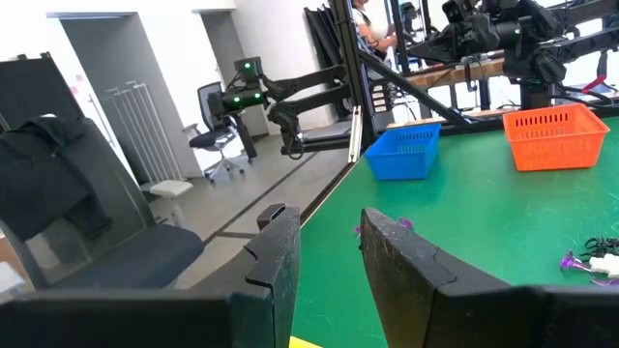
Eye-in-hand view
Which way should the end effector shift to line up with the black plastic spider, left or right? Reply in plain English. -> My answer: right.
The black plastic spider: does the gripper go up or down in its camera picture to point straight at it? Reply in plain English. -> Down, in the image.
